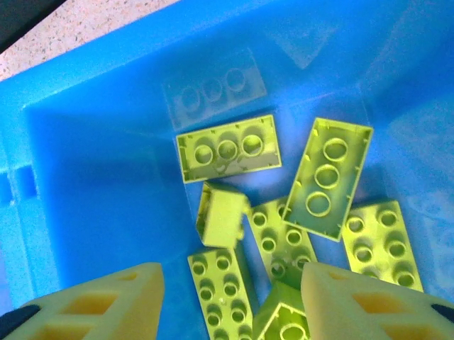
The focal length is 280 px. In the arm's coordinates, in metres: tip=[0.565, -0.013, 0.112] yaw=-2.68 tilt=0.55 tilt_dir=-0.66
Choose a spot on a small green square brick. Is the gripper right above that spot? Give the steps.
Small green square brick: pixel (223, 207)
Spot straight below the gripper: (263, 234)
Offset right in the image ~ -0.019 m
Offset up in the image ~ 0.017 m
Image right, in the arm's axes = (cos(yaw), sin(yaw)) = (cos(-2.68), sin(-2.68)) = (-0.895, -0.445)
Image up, in the arm's axes = (-sin(yaw), cos(yaw)) = (0.445, -0.895)
Move = offset right * image right + offset up * image up = -0.019 * (-0.895, -0.445) + 0.017 * (0.445, -0.895) = (0.025, -0.007) m
New position = tip + move = (0.565, -0.013) + (0.025, -0.007) = (0.590, -0.020) m
Length of the move = sqrt(0.025**2 + (-0.007)**2) = 0.026 m
Lined up (within 0.02 m)? 0.026 >= 0.02, so no
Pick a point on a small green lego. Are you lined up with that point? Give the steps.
Small green lego: pixel (325, 183)
Spot straight below the gripper: (263, 234)
Offset right in the image ~ 0.035 m
Offset up in the image ~ 0.030 m
Image right, in the arm's axes = (cos(yaw), sin(yaw)) = (cos(-2.68), sin(-2.68)) = (-0.895, -0.445)
Image up, in the arm's axes = (-sin(yaw), cos(yaw)) = (0.445, -0.895)
Move = offset right * image right + offset up * image up = 0.035 * (-0.895, -0.445) + 0.030 * (0.445, -0.895) = (-0.018, -0.042) m
New position = tip + move = (0.565, -0.013) + (-0.018, -0.042) = (0.547, -0.055) m
Length of the move = sqrt((-0.018)**2 + (-0.042)**2) = 0.046 m
Lined up (within 0.02 m)? 0.046 >= 0.02, so no
